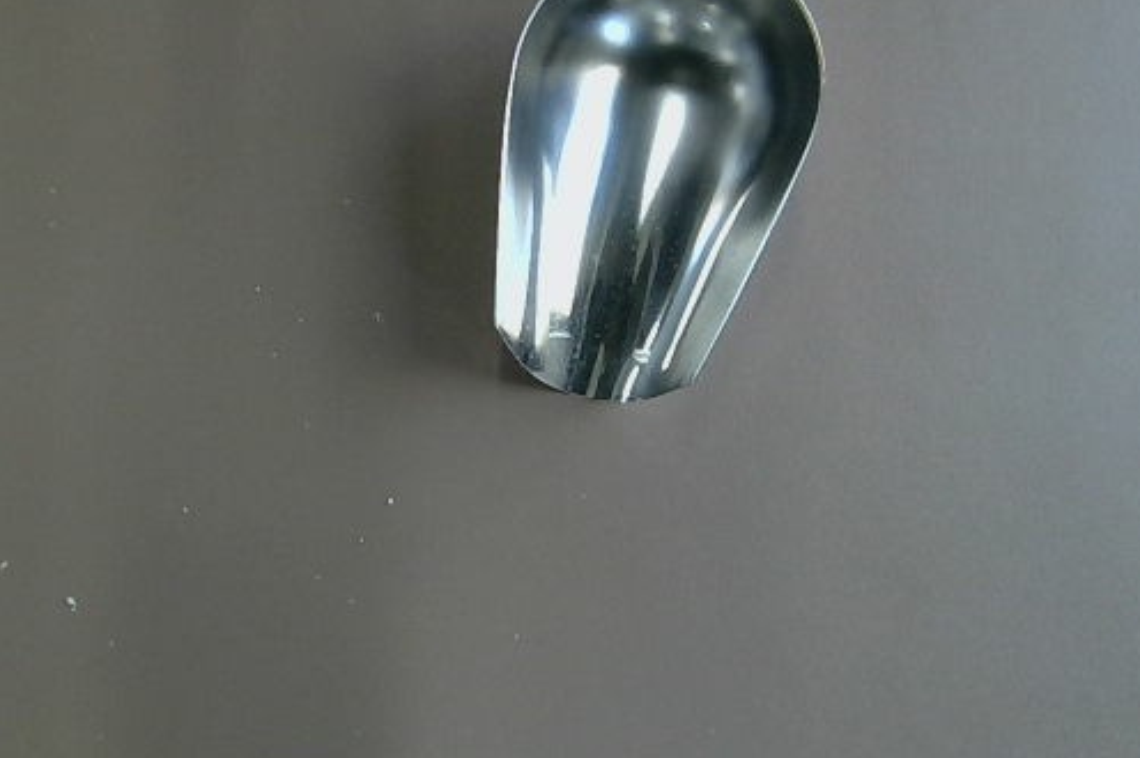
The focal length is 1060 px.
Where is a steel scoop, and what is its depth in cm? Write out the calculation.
Pixel: (667, 76)
Opposite edges: (510, 81), (814, 119)
Apparent size = sqrt((814 - 510)^2 + (119 - 81)^2) = 306 px
Physical size ≈ 9.4 cm
Distance from the camera = focal length * physical size / apparent size = 1060 * 9.4 / 306 = 32.6 cm
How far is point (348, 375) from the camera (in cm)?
36.3
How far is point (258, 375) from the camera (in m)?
0.364
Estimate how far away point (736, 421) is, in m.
0.354
